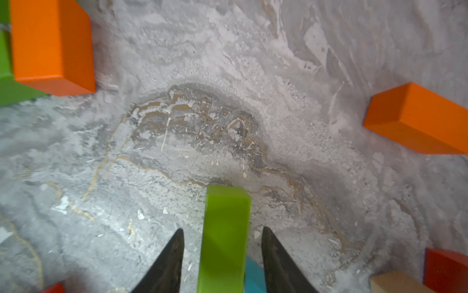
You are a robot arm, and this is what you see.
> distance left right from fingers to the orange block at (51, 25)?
Left: 11.1cm
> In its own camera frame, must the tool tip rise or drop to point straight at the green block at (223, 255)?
Down
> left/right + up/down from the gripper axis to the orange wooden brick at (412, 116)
Right: 13.5cm / up: 5.2cm
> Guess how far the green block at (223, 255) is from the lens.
10.4cm
